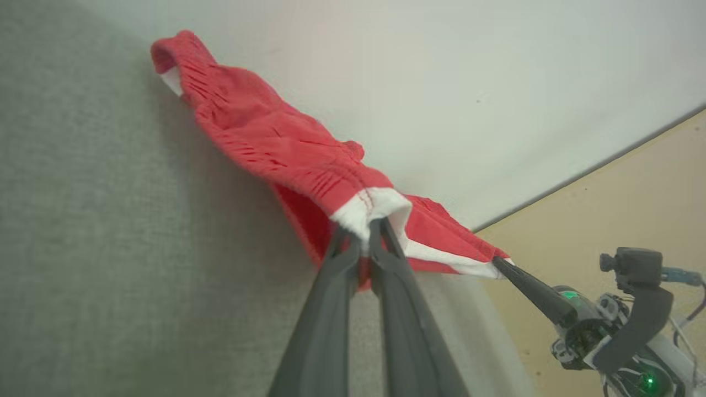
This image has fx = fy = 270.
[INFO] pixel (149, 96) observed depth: 14.3 centimeters.
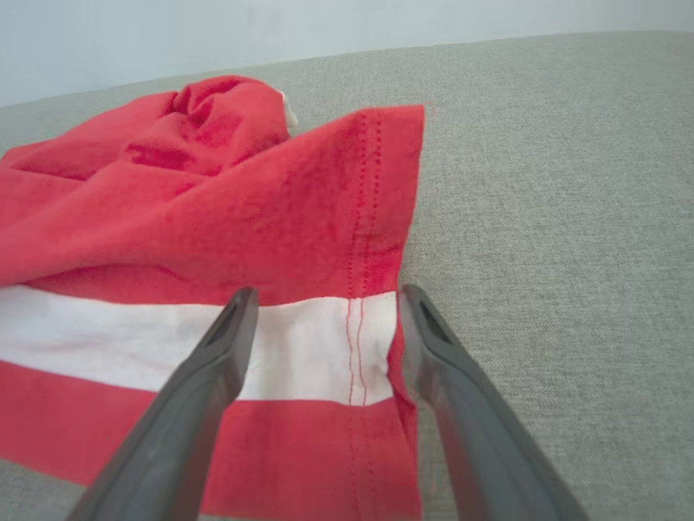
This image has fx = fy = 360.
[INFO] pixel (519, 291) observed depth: 14.5 centimeters.
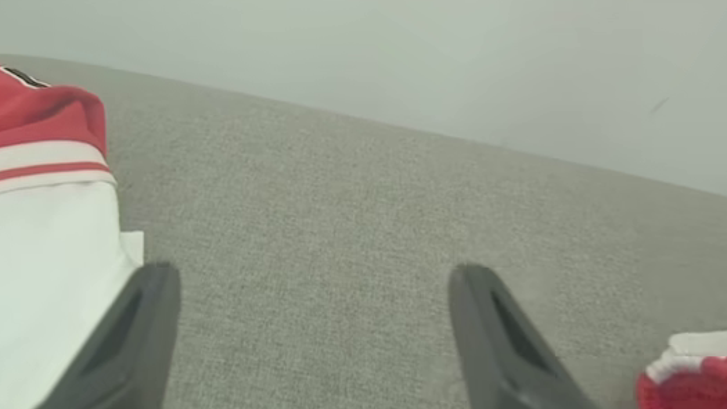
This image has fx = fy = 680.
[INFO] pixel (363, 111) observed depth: 66.5 centimeters.
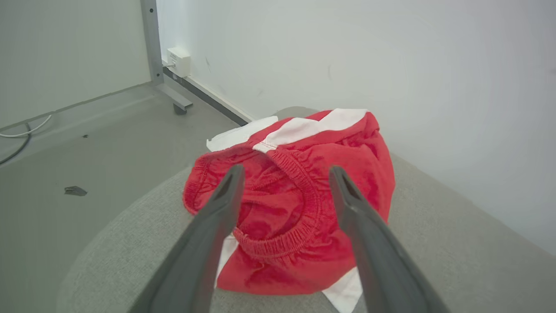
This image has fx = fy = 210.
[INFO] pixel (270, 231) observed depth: 17.9 centimeters.
